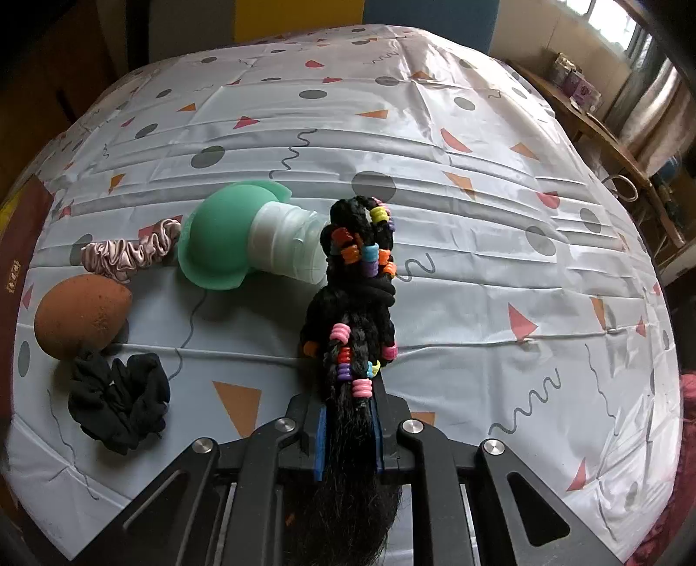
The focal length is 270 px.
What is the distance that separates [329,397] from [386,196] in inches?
5.31

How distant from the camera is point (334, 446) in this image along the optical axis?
0.09 meters

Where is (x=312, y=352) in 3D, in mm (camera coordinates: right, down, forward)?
(-14, 21, 113)

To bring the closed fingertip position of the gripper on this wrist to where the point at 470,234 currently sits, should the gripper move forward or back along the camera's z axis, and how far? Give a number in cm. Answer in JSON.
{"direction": "forward", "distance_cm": 3.4}

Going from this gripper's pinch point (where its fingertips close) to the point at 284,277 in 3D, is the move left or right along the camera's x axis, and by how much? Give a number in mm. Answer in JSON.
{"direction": "left", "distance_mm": 34}

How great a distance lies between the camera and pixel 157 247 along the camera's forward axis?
122 millimetres

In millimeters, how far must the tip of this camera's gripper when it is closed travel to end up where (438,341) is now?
51

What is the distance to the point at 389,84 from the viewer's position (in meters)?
0.24

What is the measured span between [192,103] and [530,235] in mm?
391

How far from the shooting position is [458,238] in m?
0.16

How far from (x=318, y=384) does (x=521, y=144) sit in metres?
0.32

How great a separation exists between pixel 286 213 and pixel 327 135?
125 mm

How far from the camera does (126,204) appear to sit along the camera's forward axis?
15.3 cm

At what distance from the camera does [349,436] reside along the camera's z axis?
0.09 metres

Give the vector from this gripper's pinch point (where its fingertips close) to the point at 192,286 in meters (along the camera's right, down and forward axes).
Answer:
(-0.088, -0.046, 0.005)

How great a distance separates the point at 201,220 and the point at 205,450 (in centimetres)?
10.9

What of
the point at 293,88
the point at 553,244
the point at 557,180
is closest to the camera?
the point at 553,244

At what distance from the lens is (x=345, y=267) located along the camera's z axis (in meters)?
0.10

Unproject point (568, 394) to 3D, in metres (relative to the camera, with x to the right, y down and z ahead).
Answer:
(0.149, 0.060, 0.125)

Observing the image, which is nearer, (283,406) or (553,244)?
(283,406)

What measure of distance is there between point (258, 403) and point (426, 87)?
363mm

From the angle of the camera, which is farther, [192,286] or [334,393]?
[192,286]

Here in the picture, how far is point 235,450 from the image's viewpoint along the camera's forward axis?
0.221ft

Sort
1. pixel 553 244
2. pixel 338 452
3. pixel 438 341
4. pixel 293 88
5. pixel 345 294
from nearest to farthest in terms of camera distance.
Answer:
pixel 338 452 < pixel 345 294 < pixel 438 341 < pixel 553 244 < pixel 293 88

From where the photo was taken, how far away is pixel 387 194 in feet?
0.55

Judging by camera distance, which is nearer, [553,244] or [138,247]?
[138,247]

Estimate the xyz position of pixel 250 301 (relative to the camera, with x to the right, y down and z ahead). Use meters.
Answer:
(-0.050, -0.002, 0.134)
